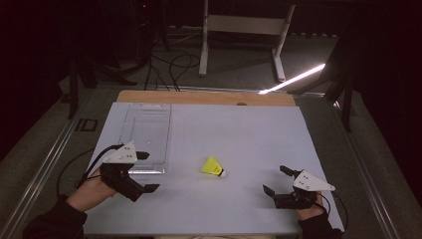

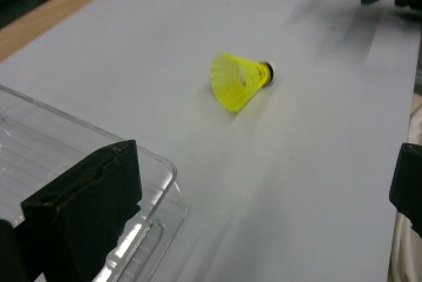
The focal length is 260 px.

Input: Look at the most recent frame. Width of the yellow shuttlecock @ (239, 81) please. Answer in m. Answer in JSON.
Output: {"result_m": 0.061}
